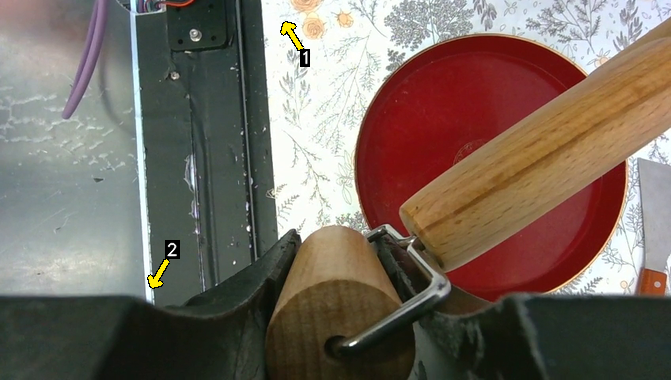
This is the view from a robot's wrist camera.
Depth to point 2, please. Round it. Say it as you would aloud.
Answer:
Forty centimetres
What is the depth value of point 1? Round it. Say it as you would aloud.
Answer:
Forty-one centimetres
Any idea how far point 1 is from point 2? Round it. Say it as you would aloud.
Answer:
Thirty-five centimetres
